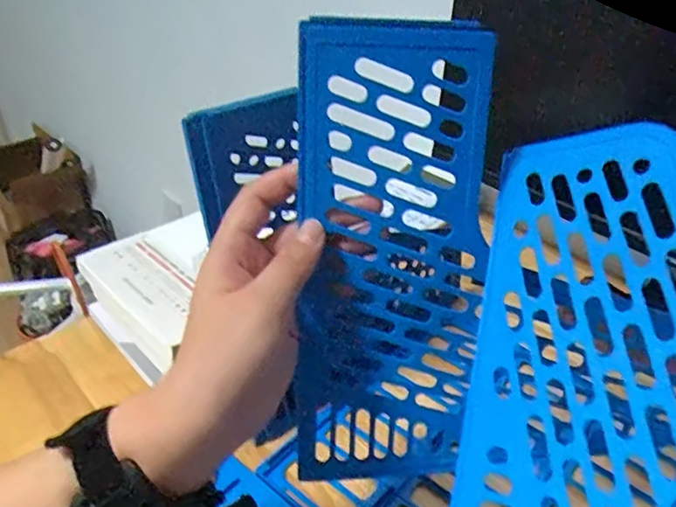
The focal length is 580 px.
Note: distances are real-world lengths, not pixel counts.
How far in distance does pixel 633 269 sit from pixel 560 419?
7.0cm

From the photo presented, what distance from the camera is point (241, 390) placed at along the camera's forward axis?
266 mm

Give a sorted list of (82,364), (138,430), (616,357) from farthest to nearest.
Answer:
(82,364) → (138,430) → (616,357)

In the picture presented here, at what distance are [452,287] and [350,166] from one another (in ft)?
0.290

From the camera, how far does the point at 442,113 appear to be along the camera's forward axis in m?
0.281

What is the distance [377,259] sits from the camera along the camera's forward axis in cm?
30.2

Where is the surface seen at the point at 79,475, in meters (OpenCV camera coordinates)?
(-0.117, 0.100, 0.263)

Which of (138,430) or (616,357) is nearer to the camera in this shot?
(616,357)

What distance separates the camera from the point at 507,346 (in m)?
0.272

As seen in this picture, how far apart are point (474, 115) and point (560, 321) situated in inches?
4.16

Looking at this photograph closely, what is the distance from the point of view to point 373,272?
304mm

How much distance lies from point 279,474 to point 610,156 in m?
0.309

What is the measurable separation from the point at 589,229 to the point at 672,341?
61mm

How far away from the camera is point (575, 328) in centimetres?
25.5

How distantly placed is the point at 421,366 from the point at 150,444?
0.485 ft

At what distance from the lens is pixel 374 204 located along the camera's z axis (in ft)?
0.966

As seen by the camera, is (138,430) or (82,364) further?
(82,364)

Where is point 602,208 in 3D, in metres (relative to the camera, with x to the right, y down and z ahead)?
(0.120, -0.020, 0.264)

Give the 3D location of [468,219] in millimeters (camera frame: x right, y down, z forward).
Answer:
(68, -18, 303)

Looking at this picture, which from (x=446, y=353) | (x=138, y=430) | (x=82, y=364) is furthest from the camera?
(x=82, y=364)

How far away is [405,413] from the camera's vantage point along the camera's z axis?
1.093 feet

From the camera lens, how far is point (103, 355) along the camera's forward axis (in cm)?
52.8

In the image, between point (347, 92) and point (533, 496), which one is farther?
point (347, 92)
